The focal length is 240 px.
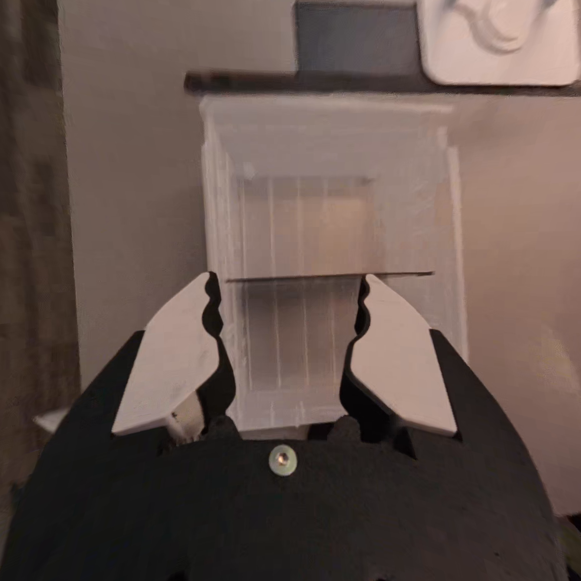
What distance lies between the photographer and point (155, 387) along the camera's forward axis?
6.8 cm

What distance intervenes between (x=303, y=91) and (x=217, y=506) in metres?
0.389

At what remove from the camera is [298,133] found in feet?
0.752

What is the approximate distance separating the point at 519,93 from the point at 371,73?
209 mm

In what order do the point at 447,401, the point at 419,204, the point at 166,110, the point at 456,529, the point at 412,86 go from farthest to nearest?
the point at 412,86 > the point at 166,110 > the point at 419,204 > the point at 447,401 > the point at 456,529

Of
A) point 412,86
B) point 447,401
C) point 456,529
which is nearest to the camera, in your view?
point 456,529

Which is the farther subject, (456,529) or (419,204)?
(419,204)

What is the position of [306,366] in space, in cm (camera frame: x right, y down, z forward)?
(1.9, 9.3, 29.9)

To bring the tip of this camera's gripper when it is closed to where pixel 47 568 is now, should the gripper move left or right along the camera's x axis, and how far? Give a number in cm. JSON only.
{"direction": "left", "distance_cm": 3.8}

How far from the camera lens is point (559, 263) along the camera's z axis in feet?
1.102

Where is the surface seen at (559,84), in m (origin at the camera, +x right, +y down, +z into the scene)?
(0.369, -0.283, 0.335)

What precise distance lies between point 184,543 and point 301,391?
0.268m

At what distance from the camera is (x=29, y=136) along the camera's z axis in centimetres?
94.2

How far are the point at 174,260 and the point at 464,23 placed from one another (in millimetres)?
485

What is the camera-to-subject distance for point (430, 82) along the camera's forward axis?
1.052 feet

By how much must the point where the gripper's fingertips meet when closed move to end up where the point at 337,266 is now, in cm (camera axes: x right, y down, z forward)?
(6.0, -2.1, 16.1)

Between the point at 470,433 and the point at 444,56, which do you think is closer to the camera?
the point at 470,433

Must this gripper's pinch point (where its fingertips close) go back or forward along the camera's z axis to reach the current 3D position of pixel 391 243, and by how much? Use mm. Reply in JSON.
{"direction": "forward", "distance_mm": 168}

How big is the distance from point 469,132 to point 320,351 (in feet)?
1.149

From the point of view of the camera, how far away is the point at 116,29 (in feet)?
0.929

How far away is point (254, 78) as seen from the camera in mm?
299

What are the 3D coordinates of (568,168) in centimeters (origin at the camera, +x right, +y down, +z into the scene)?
(38.6, -16.9, 33.8)

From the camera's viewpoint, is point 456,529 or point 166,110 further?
point 166,110

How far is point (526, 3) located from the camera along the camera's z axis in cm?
32.5

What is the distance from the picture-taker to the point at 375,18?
0.315 meters

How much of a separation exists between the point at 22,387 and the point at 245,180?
126.6cm

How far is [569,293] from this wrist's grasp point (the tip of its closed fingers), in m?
0.432
